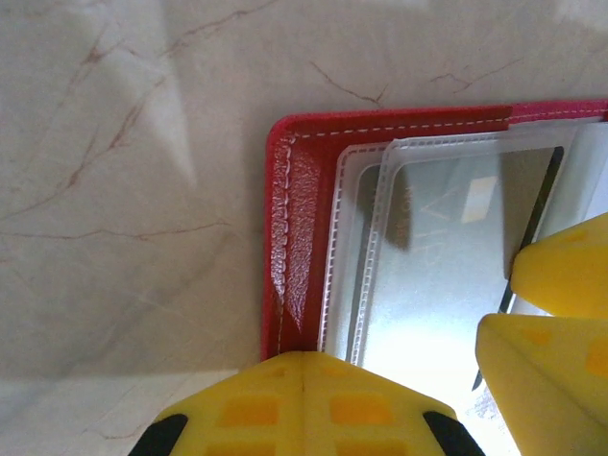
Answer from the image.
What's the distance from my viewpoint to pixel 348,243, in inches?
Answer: About 3.2 in.
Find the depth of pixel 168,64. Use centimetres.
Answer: About 5.7 cm.
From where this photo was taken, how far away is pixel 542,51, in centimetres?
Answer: About 9.0 cm.
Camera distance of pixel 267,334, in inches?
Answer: About 3.3 in.
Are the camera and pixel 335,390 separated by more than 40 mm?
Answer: Yep.
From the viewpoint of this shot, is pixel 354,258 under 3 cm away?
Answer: Nope.
